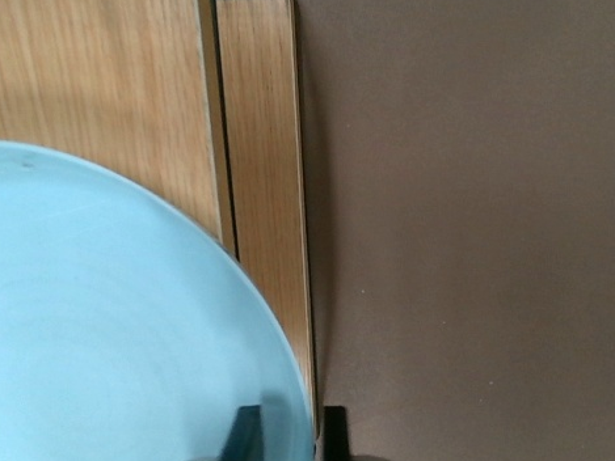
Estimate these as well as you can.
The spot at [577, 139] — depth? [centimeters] It's roughly 28.5 centimeters from the lens.
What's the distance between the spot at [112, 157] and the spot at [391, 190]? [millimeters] Straight line: 189 millimeters.
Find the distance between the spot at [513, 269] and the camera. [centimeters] Around 31.1 centimeters.
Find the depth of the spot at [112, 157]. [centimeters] Maybe 15.7 centimeters.
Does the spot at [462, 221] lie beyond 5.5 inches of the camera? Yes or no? yes
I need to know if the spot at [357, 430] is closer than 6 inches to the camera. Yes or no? no
